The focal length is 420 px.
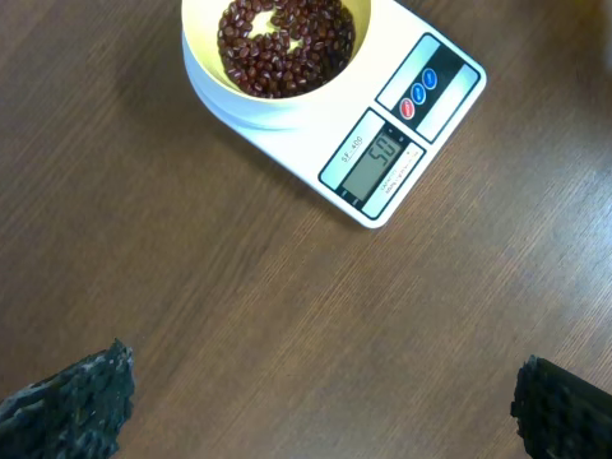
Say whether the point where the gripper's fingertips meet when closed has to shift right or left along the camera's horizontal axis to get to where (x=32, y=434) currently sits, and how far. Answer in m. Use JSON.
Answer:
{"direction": "left", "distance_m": 0.048}

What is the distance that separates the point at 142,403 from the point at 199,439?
2.11 inches

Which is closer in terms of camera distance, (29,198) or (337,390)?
(337,390)

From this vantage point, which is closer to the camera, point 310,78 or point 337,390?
point 310,78

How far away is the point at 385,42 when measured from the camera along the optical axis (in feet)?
1.015

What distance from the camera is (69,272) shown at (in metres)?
0.346

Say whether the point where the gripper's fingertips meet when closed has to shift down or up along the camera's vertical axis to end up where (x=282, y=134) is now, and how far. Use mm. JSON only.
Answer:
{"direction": "up", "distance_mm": 105}

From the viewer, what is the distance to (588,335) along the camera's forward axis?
305mm

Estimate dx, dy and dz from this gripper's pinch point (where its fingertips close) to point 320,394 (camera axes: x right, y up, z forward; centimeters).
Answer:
(0.7, -9.4, 22.6)

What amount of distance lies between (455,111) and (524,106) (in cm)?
6.3

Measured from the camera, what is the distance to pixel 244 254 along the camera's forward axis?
13.13 inches

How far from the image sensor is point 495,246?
1.036 ft

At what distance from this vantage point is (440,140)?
1.016 feet

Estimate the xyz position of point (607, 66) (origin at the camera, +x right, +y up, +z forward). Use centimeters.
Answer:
(24.3, 13.1, 31.6)

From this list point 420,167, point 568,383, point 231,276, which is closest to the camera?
point 568,383

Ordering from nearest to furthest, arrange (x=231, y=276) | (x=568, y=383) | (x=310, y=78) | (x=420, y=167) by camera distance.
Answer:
1. (x=568, y=383)
2. (x=310, y=78)
3. (x=420, y=167)
4. (x=231, y=276)

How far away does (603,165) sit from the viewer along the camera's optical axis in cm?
31.2

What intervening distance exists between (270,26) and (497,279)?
25.5cm

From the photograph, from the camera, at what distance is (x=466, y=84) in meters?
0.308

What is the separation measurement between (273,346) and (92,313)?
0.489 feet

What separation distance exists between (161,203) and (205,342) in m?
0.117

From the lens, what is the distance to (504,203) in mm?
317

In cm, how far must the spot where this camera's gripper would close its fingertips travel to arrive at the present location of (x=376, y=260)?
23.4

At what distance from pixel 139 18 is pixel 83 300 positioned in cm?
23.9

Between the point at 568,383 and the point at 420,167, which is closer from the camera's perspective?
the point at 568,383

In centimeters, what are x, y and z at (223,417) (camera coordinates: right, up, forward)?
(-6.4, -14.7, 32.6)

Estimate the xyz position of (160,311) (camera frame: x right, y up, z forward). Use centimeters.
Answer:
(-11.6, -6.6, 33.7)
